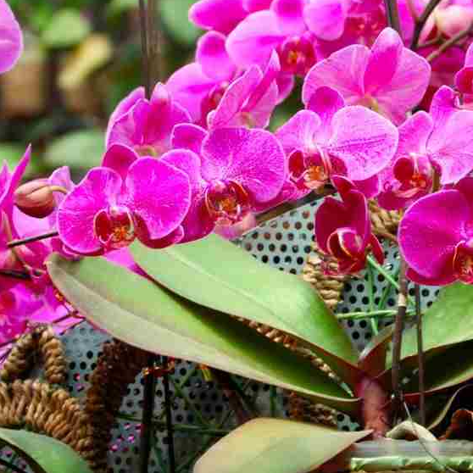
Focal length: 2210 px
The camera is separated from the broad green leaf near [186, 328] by 134.7 cm.
